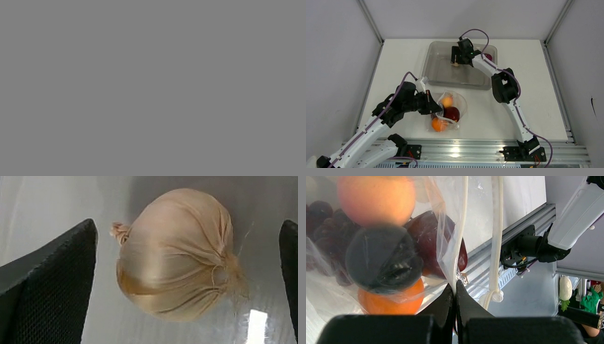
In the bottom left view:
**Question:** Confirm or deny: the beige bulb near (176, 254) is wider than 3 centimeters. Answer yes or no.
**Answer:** yes

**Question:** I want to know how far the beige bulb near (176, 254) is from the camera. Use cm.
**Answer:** about 12.4 centimeters

